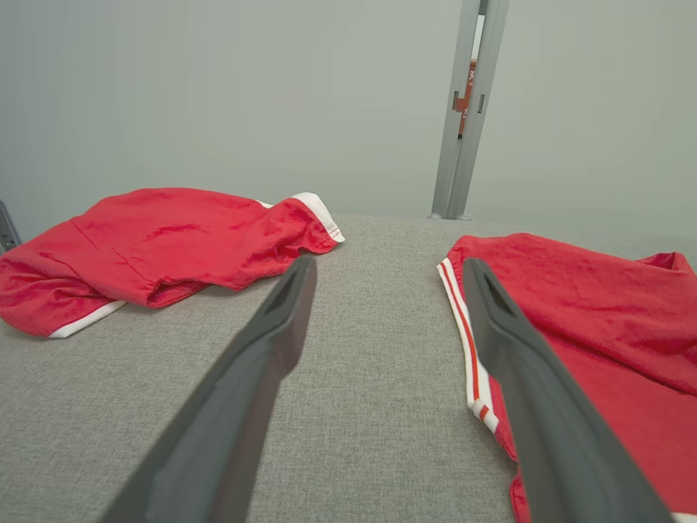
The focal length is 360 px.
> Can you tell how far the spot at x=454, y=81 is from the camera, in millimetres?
642 millimetres
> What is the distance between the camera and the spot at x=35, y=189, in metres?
0.782 metres
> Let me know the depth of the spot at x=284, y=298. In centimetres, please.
9.0 centimetres
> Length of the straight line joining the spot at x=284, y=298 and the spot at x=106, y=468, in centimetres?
18.4 centimetres
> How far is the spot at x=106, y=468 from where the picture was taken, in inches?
7.7 inches
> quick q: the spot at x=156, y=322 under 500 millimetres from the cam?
yes
